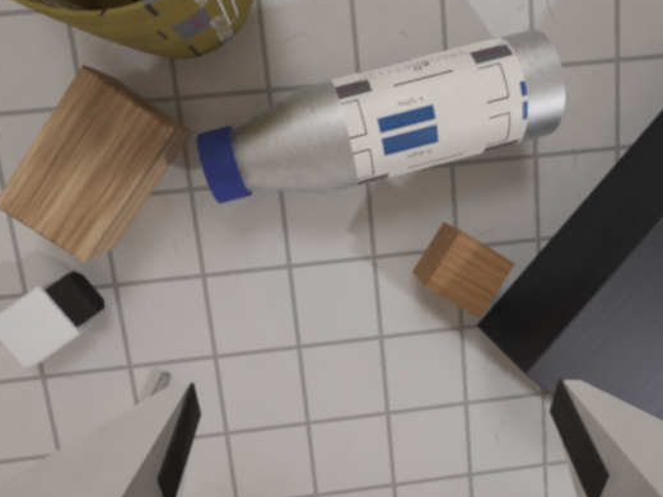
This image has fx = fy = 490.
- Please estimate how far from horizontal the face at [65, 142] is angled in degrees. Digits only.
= 0
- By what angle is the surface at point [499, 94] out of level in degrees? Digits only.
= 2
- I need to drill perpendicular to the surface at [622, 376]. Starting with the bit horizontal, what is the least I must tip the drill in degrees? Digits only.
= 90
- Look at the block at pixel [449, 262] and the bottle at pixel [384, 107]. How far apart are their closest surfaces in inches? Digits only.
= 1.2
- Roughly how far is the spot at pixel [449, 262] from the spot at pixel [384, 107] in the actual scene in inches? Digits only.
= 2.8
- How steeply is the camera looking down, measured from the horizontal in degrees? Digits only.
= 79
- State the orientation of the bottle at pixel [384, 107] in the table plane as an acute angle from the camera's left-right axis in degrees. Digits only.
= 15
